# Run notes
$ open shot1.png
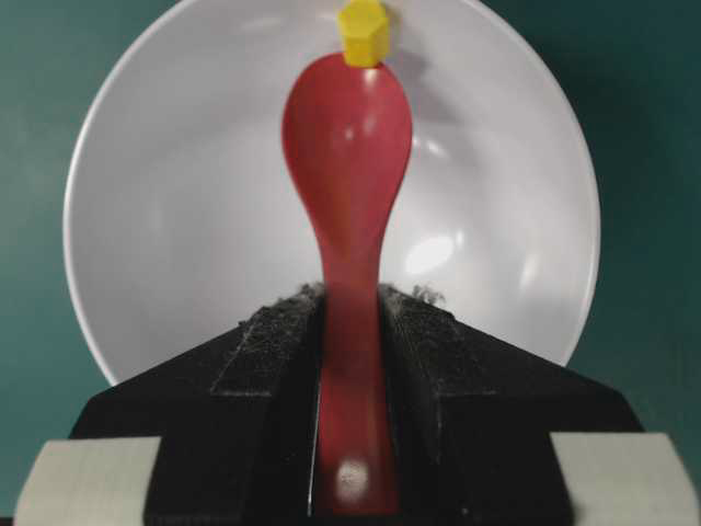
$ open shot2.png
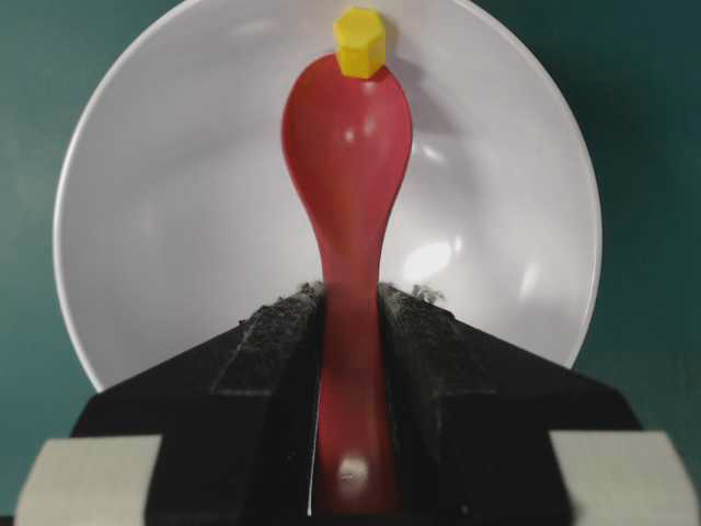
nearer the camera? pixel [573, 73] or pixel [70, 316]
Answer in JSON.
{"estimate": "pixel [70, 316]"}
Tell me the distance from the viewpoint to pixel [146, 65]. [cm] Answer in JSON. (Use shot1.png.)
{"estimate_cm": 21.3}
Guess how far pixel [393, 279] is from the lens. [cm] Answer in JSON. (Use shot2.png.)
{"estimate_cm": 25.4}
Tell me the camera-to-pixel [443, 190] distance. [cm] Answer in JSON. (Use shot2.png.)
{"estimate_cm": 24.8}
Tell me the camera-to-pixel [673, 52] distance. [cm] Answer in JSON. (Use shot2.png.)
{"estimate_cm": 25.1}
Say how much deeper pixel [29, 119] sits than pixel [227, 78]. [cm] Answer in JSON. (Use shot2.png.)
{"estimate_cm": 5.3}
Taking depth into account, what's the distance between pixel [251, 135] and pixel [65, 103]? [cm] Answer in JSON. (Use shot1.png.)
{"estimate_cm": 8.7}
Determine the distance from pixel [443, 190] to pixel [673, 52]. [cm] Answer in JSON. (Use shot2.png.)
{"estimate_cm": 9.6}
